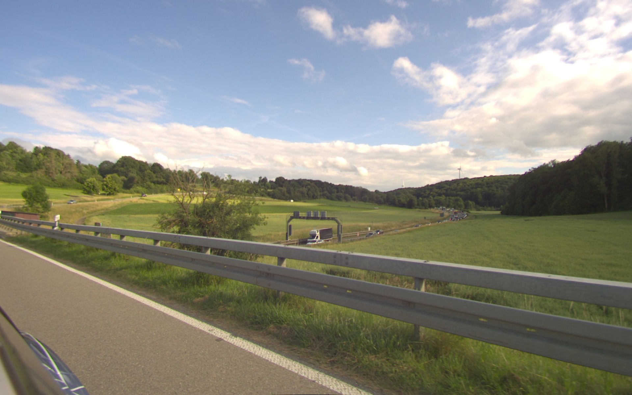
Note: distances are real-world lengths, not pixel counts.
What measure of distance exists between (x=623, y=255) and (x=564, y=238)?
20631 millimetres

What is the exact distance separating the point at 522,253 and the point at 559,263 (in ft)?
25.4

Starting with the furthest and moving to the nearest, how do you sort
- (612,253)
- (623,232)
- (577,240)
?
1. (623,232)
2. (577,240)
3. (612,253)

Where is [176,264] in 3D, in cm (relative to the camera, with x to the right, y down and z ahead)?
(-873, 429, 2126)

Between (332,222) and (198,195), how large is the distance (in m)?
44.0

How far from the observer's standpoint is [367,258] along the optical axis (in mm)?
43094

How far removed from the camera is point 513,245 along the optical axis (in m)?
51.8

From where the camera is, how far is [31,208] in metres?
71.5

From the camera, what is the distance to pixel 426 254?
4762 centimetres

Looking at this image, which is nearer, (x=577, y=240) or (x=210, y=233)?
(x=210, y=233)

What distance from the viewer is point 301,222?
70.5m

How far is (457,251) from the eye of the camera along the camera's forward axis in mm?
48688

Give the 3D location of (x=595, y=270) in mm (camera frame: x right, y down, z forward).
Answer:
(28128, 7063, 32412)

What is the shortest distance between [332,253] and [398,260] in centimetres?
1110

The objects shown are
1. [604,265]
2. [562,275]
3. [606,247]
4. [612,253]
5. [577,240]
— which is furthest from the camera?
[577,240]

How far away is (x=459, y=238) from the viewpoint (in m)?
69.3

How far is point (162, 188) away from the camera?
21.6 meters

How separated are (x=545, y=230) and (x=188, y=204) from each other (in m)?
81.8

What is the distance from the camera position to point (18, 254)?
45.8 feet

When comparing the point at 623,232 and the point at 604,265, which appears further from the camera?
the point at 623,232

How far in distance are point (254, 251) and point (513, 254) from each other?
36.5 metres

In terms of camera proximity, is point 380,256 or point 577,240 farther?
point 577,240

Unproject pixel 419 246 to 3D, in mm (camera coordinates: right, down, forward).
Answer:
(18431, 8251, 55705)
